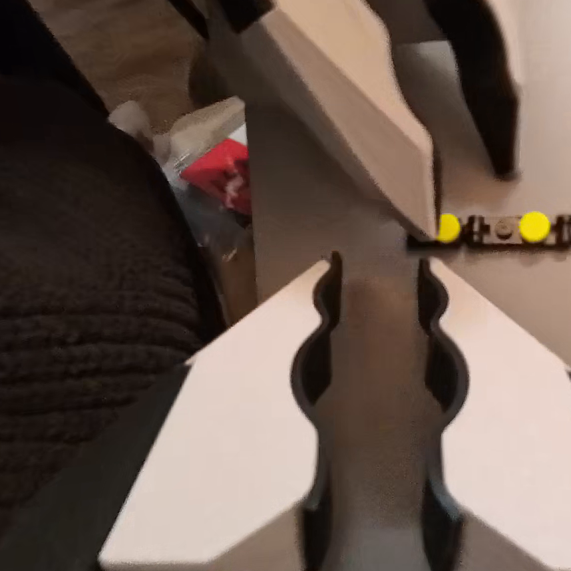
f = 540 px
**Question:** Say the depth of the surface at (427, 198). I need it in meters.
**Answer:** 0.13 meters

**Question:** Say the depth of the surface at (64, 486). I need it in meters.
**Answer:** 0.08 meters

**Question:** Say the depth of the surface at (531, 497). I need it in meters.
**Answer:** 0.07 meters

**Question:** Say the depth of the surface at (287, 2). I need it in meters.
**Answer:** 0.10 meters

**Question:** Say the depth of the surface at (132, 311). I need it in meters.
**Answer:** 0.16 meters

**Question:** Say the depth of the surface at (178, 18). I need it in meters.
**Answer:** 1.28 meters

